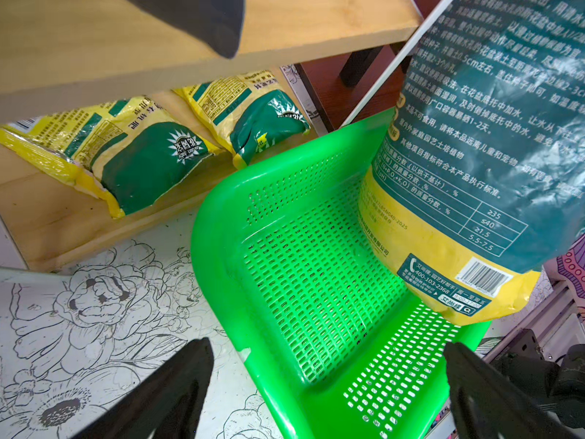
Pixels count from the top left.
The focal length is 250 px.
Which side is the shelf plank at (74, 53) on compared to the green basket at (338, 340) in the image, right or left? left
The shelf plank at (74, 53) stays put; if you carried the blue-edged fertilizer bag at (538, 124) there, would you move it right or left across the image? left
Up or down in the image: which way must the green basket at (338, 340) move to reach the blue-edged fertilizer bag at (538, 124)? up
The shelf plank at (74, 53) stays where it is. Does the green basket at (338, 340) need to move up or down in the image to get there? up
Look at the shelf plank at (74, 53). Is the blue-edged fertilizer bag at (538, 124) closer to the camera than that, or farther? farther
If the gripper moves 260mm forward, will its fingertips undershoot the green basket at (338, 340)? no
